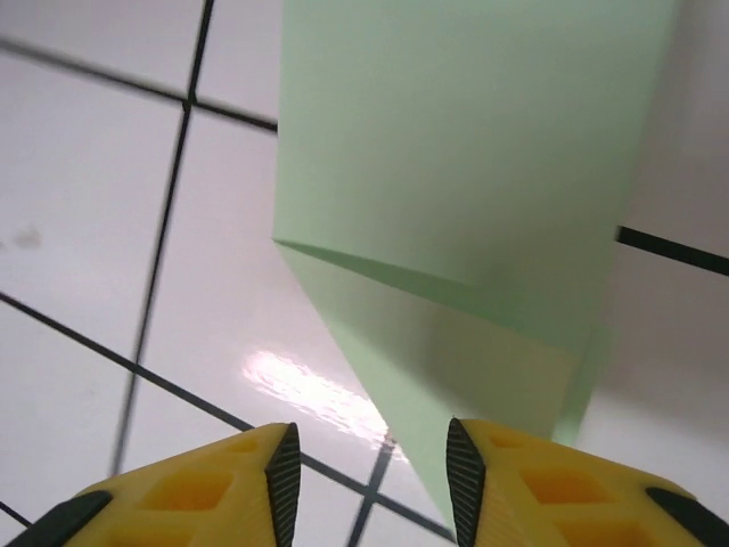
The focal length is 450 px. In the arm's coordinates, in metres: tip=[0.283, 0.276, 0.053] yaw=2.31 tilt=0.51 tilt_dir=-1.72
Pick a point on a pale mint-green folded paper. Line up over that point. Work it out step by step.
Pale mint-green folded paper: pixel (468, 171)
Going straight down, the gripper lands at: (421, 382)
Offset right in the image ≈ 0.016 m
Offset up in the image ≈ 0.060 m
Image right, in the arm's axes = (cos(yaw), sin(yaw)) = (cos(2.31), sin(2.31)) = (-0.674, 0.739)
Image up, in the arm's axes = (-sin(yaw), cos(yaw)) = (-0.739, -0.674)
Move = offset right * image right + offset up * image up = 0.016 * (-0.674, 0.739) + 0.060 * (-0.739, -0.674) = (-0.055, -0.029) m
Goal = tip + move = (0.283, 0.276) + (-0.055, -0.029) = (0.228, 0.247) m
Distance to move = sqrt((-0.055)^2 + (-0.029)^2) = 0.062 m
Lined up to begin with (within 0.02 m)? 0.062 >= 0.02, so no
